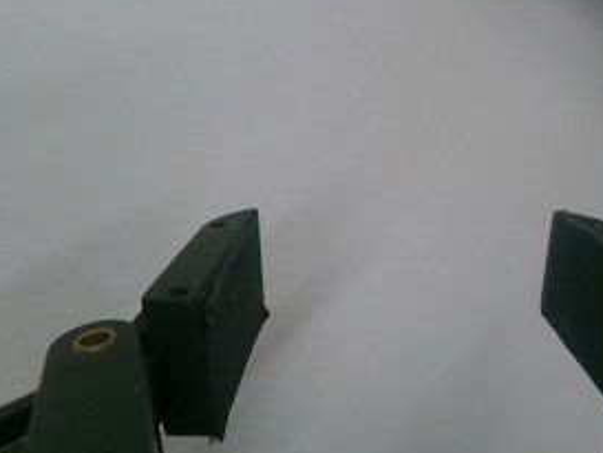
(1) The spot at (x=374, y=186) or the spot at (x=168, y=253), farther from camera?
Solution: the spot at (x=374, y=186)
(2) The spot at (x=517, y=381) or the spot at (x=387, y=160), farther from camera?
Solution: the spot at (x=387, y=160)
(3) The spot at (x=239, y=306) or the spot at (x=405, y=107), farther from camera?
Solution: the spot at (x=405, y=107)
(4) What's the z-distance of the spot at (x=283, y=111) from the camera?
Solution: 7.2 inches
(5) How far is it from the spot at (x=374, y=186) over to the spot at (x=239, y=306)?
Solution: 4.1 inches
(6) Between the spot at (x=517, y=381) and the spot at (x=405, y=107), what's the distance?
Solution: 4.7 inches
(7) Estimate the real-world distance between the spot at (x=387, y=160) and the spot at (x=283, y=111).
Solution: 1.7 inches
